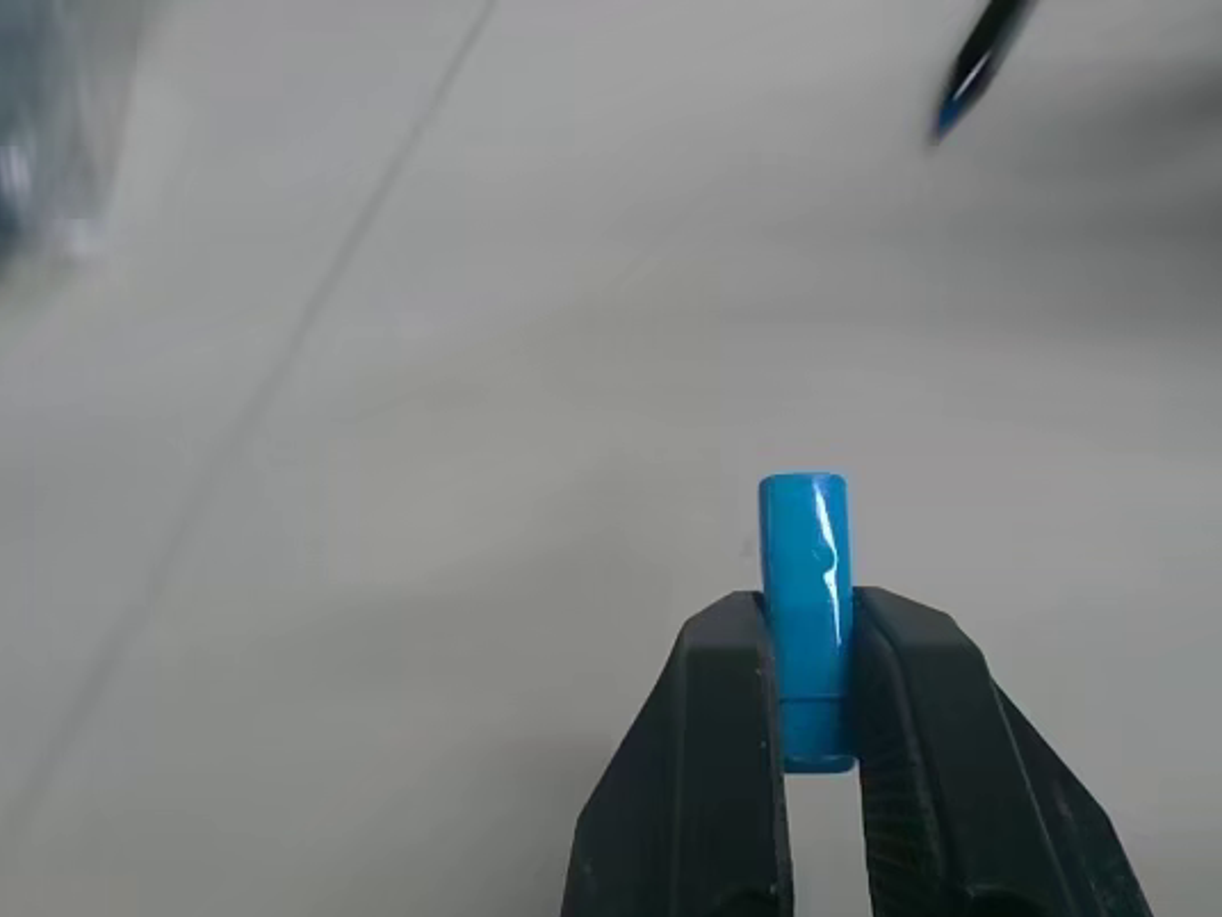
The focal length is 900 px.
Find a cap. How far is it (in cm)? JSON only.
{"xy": [803, 598], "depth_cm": 9.2}
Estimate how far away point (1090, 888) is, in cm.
6.0
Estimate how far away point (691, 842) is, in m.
0.062
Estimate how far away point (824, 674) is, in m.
0.090
